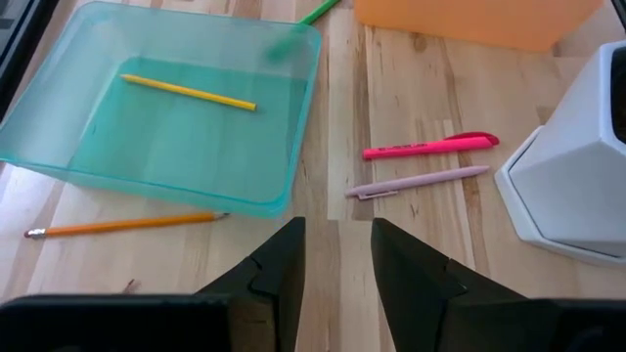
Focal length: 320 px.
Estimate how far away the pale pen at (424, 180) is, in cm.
31.8
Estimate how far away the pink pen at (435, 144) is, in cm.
32.0
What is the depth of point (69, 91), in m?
0.323
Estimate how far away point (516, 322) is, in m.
0.043
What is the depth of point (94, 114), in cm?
34.8
